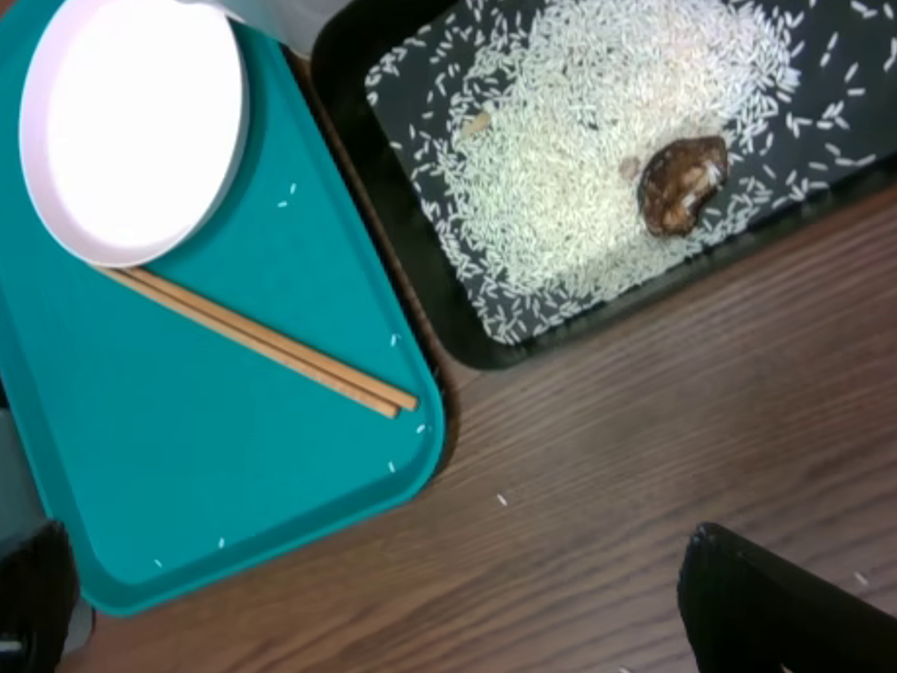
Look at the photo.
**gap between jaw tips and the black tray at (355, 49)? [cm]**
28.7 centimeters

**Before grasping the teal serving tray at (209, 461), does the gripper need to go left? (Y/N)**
Y

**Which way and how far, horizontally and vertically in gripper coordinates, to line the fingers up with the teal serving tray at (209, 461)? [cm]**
left 10.4 centimeters; down 16.9 centimeters

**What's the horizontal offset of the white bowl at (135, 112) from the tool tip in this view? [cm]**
left 15.6 centimeters

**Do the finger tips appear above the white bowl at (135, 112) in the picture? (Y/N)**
N

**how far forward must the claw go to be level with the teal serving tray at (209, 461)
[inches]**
9.8 inches

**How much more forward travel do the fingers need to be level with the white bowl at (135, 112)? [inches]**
13.9 inches

